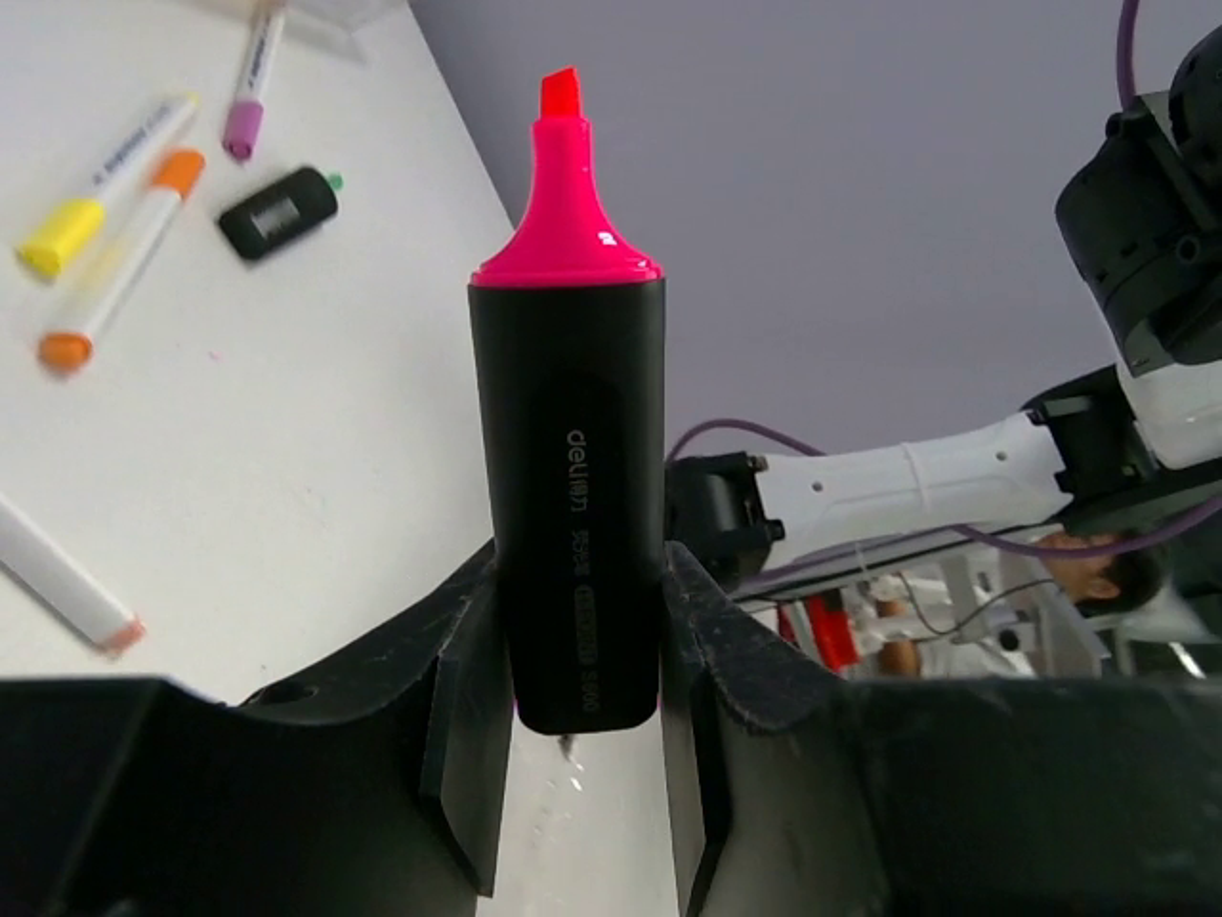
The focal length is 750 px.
**Question:** How wide does the hand have to open to take the highlighter near 569,304? Tell me briefly.
**Answer:** Around 26 mm, I'd say.

**Question:** Find the real distance, not the image one, between the pink cap near 243,123 and the highlighter near 569,304. Answer in a sentence.
**Answer:** It comes to 325 mm.

**Question:** From this vantage point, how far off is the pink cap near 243,123? Tell me briefly.
**Answer:** Depth: 341 mm.

**Question:** Tell me the distance from the viewpoint to the highlighter near 569,304. Tell me briefly.
**Answer:** Looks like 98 mm.

